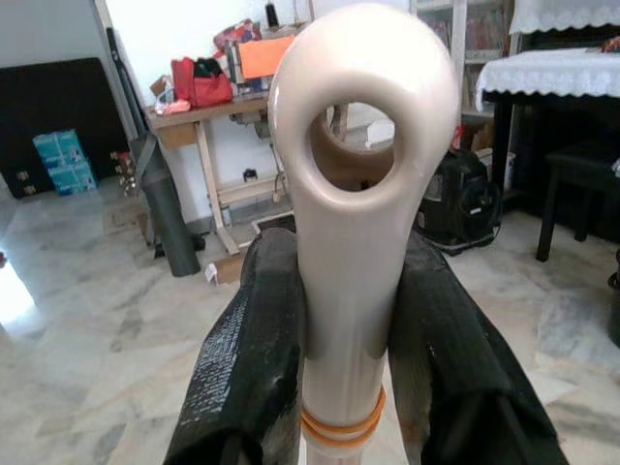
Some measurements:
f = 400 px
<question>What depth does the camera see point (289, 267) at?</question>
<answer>I'd estimate 3.1 in.</answer>
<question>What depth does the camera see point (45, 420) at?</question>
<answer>I'd estimate 44.4 in.</answer>
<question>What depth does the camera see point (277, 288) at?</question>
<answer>I'd estimate 2.9 in.</answer>
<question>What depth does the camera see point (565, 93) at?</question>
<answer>I'd estimate 51.7 in.</answer>
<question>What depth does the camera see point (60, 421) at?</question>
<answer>I'd estimate 44.1 in.</answer>
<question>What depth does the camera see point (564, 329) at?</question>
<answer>I'd estimate 47.6 in.</answer>
